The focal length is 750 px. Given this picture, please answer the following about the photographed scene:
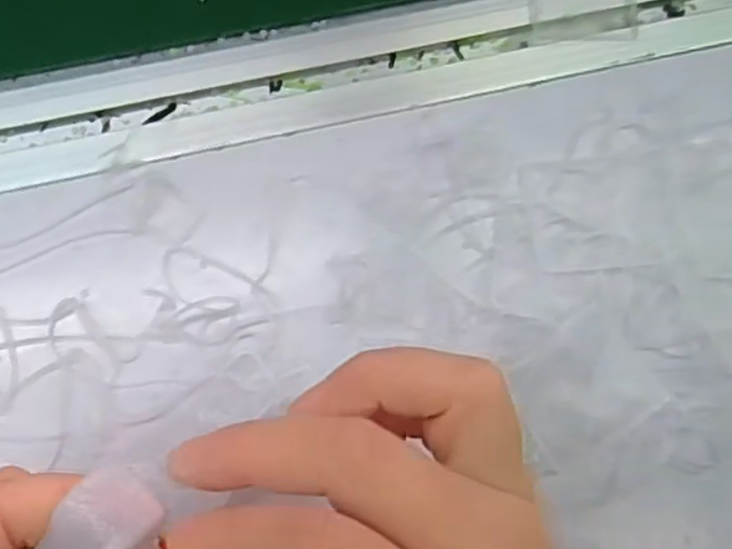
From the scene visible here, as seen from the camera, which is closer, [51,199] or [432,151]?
[51,199]

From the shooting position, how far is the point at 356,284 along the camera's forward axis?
0.923 ft

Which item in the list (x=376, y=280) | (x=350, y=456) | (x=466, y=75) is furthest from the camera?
(x=466, y=75)

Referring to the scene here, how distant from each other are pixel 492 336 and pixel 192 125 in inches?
5.40

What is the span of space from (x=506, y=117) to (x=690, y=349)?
0.11 m

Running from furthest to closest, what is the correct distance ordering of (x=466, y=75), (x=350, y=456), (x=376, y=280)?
(x=466, y=75)
(x=376, y=280)
(x=350, y=456)

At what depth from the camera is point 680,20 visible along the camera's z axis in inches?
13.53

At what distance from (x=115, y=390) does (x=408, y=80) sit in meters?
0.17

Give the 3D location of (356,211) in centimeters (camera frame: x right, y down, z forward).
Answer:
(-0.4, -2.4, 28.6)

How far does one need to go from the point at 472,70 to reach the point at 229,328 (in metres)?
0.14

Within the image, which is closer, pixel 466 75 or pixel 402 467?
pixel 402 467

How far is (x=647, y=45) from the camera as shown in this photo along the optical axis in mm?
333

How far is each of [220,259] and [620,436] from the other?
0.520 ft

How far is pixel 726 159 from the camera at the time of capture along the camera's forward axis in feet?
1.07

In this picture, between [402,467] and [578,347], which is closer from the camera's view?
[402,467]

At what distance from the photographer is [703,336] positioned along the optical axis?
1.000 feet

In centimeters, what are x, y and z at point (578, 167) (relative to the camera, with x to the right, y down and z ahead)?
(8.0, -4.2, 31.0)

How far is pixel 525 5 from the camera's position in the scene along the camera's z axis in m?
0.32

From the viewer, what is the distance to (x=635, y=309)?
302 millimetres

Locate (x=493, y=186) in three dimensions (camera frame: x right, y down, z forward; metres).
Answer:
(0.047, -0.034, 0.299)

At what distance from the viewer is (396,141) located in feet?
0.97

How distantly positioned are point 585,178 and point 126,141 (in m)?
0.18

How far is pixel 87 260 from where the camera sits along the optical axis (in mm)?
260
